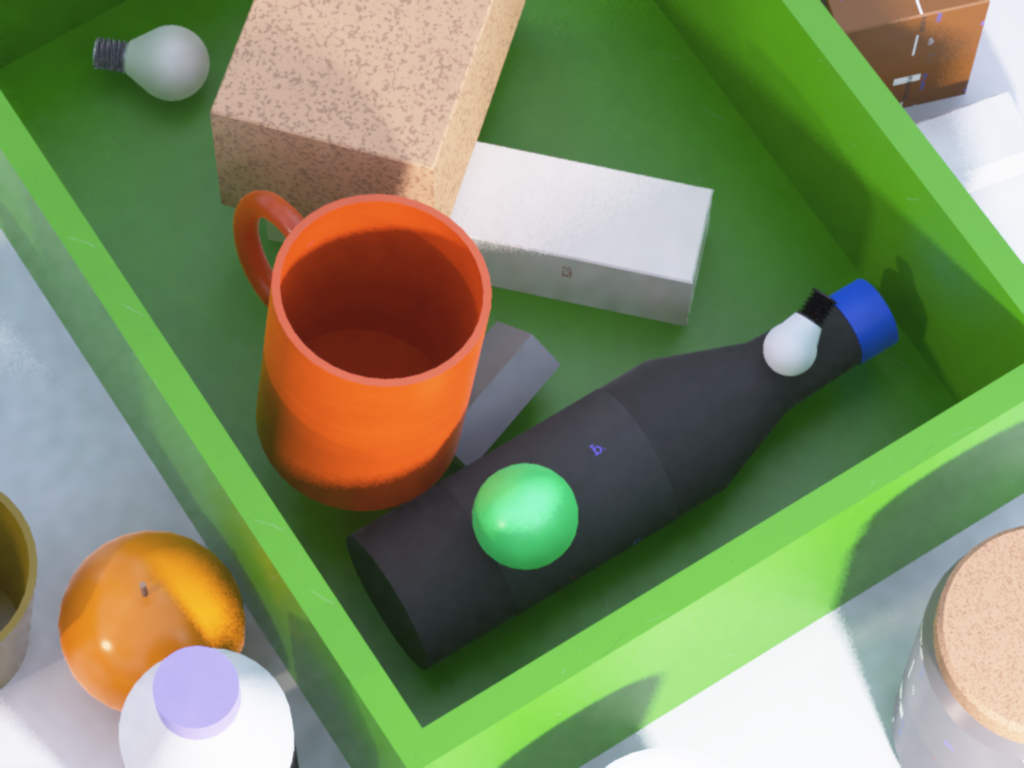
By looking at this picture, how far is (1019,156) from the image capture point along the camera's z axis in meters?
1.448

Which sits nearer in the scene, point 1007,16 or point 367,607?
point 367,607

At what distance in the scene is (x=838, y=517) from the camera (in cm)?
127.8

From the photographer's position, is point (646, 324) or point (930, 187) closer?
point (930, 187)

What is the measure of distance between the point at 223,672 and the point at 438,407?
0.141 meters

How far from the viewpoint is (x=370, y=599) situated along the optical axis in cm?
138.0

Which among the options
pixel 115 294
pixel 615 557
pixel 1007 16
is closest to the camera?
pixel 115 294

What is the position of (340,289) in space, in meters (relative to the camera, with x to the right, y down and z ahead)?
(-0.066, -0.036, 1.349)

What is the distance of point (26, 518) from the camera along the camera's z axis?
1.399 meters

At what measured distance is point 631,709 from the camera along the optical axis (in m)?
1.333

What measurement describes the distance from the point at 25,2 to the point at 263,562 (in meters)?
0.296

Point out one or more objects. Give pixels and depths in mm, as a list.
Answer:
- bulb (798, 336): 1359 mm
- mug (367, 321): 1374 mm

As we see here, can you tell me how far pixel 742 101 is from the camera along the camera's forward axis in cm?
146.1

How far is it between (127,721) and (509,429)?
23.8 centimetres

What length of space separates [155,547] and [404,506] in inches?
3.82

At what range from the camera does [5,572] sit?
1366 millimetres

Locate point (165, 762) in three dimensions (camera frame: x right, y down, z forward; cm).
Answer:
(-12.2, 13.3, 122.9)

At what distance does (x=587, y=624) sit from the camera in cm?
138.1
